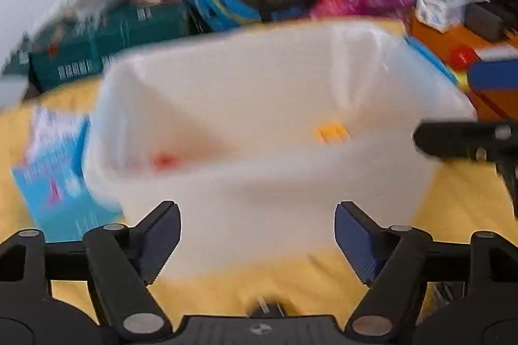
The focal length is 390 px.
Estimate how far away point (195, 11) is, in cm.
61.0
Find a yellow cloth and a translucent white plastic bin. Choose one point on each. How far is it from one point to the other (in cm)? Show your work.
Yellow cloth: at (465, 199), depth ≈ 35.3 cm
Translucent white plastic bin: at (238, 105), depth ≈ 40.0 cm
Gap in the image plane ≈ 25.2 cm
Depth gap = 40.0 - 35.3 = 4.7 cm
Total distance = √(gap in the image plane² + depth gap²) = √(25.2² + 4.7²) = 25.6 cm
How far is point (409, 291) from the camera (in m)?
0.069
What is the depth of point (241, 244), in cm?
29.0
